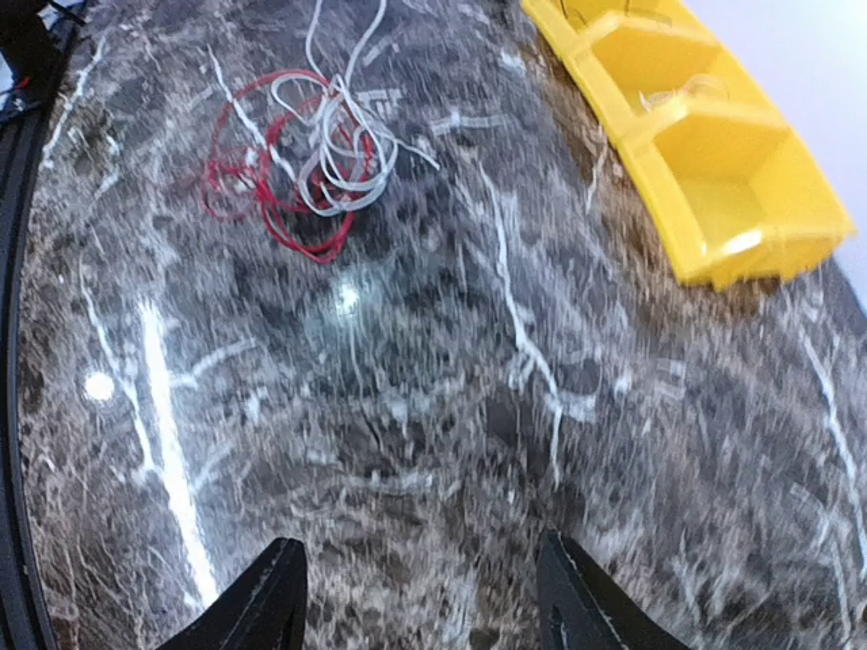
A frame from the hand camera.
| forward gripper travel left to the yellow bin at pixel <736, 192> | 30.3 cm. |
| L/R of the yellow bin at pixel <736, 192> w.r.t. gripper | Right. |
